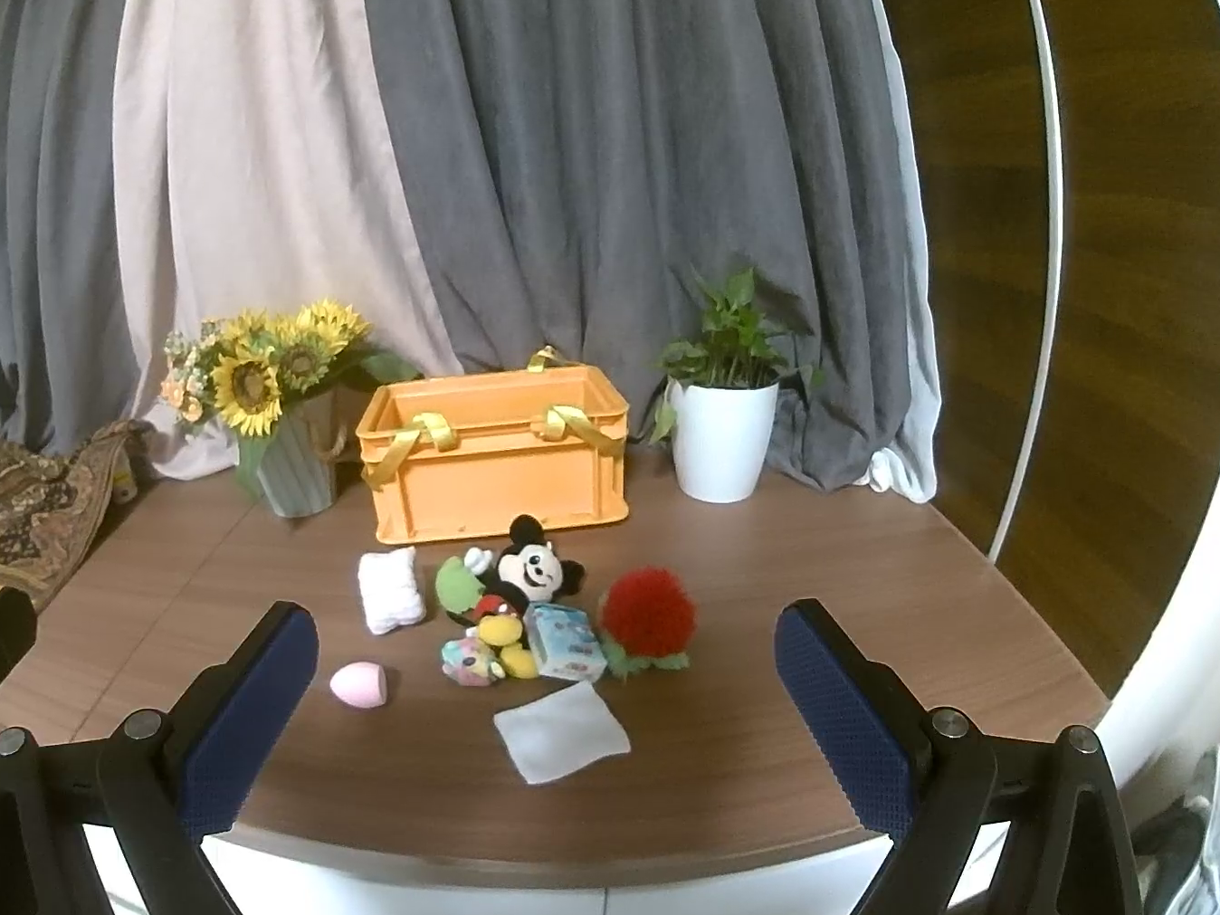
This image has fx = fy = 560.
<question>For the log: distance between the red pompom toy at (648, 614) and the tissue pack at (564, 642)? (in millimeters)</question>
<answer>approx. 69 mm</answer>
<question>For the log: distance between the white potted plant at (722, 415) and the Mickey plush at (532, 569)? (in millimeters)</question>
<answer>approx. 283 mm</answer>
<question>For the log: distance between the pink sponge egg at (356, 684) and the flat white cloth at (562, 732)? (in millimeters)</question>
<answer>approx. 161 mm</answer>
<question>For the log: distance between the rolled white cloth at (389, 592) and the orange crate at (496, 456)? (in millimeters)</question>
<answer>approx. 188 mm</answer>
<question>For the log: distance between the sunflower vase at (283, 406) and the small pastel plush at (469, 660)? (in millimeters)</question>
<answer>approx. 379 mm</answer>
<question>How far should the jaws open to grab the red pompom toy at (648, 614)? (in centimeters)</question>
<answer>approx. 8.1 cm</answer>
